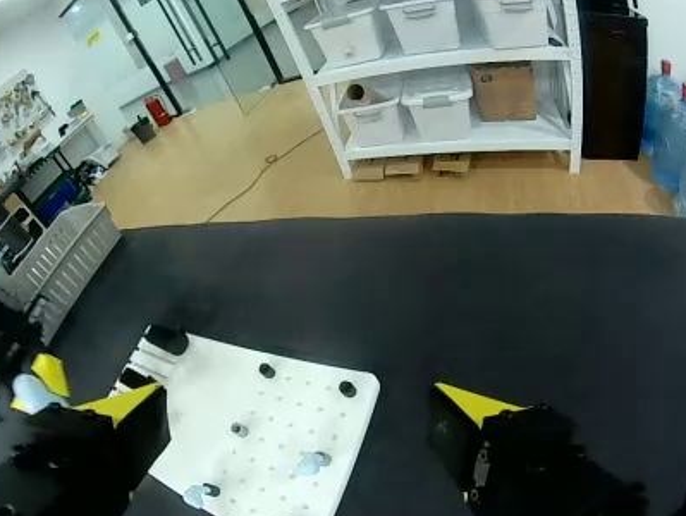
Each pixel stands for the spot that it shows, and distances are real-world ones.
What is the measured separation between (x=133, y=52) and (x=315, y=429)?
4.67 m

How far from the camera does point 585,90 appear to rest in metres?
1.16

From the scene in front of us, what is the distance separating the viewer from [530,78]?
128.0 centimetres

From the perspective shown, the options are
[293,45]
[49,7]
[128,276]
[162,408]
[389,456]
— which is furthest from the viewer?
[49,7]

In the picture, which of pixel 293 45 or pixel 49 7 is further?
pixel 49 7

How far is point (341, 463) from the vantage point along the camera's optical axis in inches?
9.42

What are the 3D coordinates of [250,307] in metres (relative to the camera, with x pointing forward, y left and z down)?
(0.385, 0.101, 0.053)

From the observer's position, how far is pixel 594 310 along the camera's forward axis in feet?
0.83

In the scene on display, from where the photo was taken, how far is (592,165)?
52.85 inches

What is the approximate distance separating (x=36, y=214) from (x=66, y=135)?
1114mm

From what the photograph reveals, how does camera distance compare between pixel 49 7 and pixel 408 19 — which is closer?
pixel 408 19

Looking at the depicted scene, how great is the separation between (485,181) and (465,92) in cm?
40.5

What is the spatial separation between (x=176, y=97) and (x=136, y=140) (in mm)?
805

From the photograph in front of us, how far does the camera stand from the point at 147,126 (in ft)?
12.30

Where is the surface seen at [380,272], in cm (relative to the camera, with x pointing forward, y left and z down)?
(36.0, -3.8, 1.4)

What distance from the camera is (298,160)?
216.1 cm

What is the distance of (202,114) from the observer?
3634 millimetres

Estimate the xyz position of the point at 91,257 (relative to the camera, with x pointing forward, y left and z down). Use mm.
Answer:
(560, 463, -3)

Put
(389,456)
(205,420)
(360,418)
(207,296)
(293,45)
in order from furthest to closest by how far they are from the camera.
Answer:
(293,45)
(207,296)
(205,420)
(360,418)
(389,456)

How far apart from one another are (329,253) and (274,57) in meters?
3.56

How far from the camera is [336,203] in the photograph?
1762 millimetres

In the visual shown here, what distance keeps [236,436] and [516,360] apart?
0.24 m

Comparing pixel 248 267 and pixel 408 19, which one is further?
pixel 408 19
